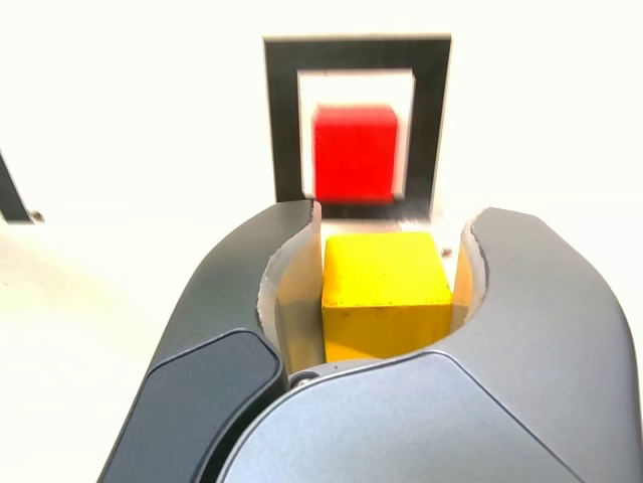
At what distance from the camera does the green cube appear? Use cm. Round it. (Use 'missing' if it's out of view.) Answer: missing
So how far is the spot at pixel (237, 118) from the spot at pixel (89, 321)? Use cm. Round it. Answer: 20
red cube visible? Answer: Yep.
